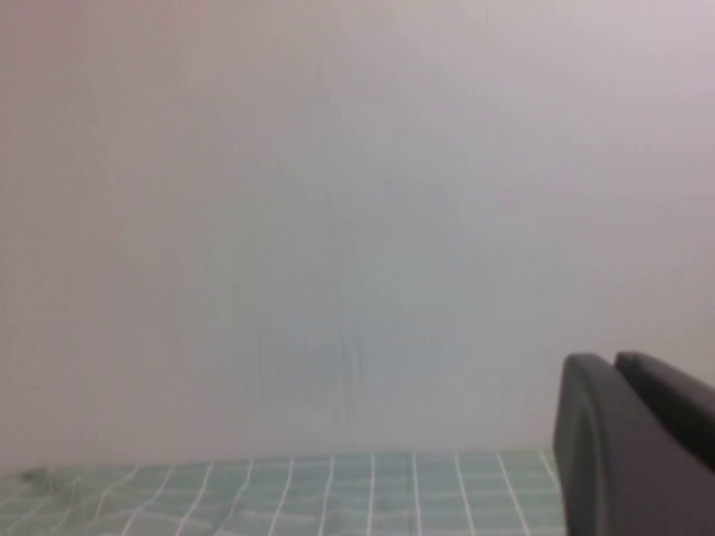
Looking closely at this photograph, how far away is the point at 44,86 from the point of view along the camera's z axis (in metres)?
0.75

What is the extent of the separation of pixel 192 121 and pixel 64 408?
37.8cm

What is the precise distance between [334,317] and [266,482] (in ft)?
0.64

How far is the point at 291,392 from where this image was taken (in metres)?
0.79

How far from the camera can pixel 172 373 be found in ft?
2.61

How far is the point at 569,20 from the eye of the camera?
689 mm

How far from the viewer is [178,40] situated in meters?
0.72

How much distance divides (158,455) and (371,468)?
0.858ft

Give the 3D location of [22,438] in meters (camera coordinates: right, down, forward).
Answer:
(-0.394, 0.198, 0.826)

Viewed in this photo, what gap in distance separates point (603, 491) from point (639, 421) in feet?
0.10

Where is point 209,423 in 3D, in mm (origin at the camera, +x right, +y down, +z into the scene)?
(-164, 176, 801)

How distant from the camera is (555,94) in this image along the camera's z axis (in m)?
0.70

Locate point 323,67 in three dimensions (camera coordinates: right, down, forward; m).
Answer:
(-0.027, -0.221, 0.718)

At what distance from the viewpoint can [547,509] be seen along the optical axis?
62.3 centimetres

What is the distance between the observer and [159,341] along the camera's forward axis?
792 mm

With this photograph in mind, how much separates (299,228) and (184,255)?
0.449 ft

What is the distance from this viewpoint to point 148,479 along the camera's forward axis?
76.5cm

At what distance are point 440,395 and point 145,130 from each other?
0.44 m
